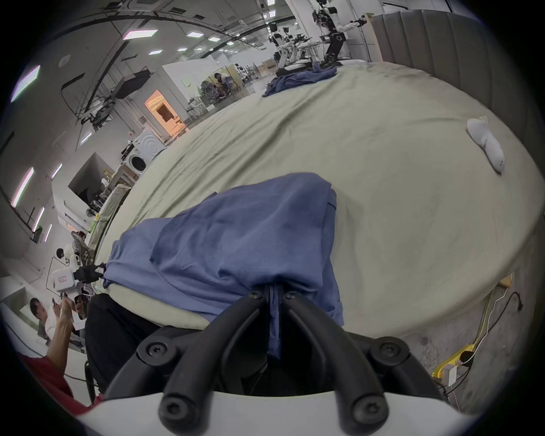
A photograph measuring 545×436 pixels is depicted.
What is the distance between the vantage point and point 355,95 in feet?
0.939

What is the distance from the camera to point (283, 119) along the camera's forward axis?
12.29 inches

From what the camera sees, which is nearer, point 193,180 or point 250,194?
point 250,194

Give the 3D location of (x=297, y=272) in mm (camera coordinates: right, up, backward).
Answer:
(16, -35, -99)

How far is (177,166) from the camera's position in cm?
48.4

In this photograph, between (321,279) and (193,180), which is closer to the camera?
(321,279)

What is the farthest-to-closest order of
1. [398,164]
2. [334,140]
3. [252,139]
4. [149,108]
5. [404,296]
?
1. [149,108]
2. [252,139]
3. [334,140]
4. [398,164]
5. [404,296]

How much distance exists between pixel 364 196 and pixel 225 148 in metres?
0.330

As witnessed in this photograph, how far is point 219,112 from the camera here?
0.836 meters

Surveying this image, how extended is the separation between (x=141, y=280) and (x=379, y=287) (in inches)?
11.71

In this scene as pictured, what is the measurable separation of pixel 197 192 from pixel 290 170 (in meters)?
0.185

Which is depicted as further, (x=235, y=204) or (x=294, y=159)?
(x=294, y=159)

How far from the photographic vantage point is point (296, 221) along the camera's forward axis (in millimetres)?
122

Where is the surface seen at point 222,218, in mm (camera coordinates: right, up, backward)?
(-49, 0, -157)

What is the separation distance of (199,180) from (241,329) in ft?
1.048

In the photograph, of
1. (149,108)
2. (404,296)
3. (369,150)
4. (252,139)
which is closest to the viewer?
(404,296)

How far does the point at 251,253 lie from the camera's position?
0.114 m

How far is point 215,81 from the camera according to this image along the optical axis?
451.3cm

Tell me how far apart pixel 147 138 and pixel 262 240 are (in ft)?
10.886

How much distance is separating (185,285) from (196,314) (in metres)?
0.034

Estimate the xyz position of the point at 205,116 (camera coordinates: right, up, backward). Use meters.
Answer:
(-2.228, 3.411, -4.450)

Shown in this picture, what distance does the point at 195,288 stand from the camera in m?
0.138

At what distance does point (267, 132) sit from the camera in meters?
0.310
